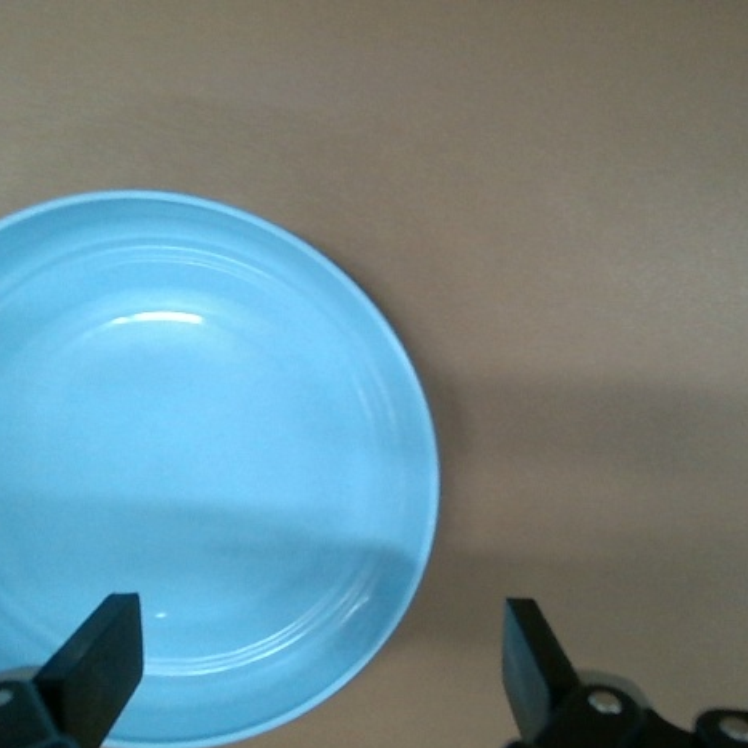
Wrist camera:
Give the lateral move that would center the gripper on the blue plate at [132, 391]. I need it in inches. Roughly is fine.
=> 3 inches to the left, roughly.
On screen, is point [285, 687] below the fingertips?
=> Yes.
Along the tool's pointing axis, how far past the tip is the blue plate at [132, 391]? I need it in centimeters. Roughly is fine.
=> Roughly 7 centimeters.
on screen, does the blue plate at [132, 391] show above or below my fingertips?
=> The blue plate at [132, 391] appears above the fingertips in the image.
